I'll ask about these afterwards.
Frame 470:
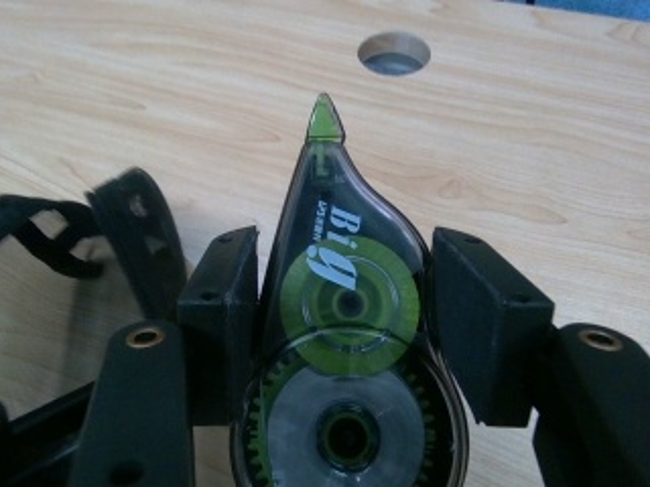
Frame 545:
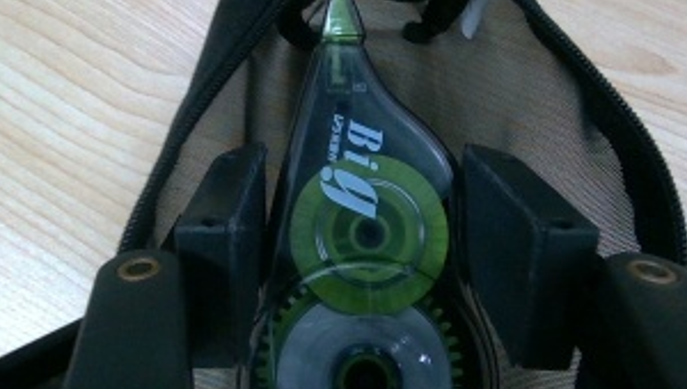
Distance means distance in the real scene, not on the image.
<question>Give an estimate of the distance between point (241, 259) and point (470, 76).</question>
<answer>13.5 centimetres</answer>
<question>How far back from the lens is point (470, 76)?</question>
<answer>18.3 centimetres</answer>
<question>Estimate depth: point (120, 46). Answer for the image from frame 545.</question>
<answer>18.4 centimetres</answer>
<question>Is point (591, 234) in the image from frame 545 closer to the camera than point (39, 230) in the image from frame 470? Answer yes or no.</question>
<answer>yes</answer>
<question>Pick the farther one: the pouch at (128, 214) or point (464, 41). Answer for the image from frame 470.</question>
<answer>point (464, 41)</answer>
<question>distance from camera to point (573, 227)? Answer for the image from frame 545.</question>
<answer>7.3 centimetres</answer>
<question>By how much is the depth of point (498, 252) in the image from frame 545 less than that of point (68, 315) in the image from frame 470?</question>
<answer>12.5 centimetres</answer>
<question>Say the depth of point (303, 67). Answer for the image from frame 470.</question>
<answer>30.4 centimetres</answer>
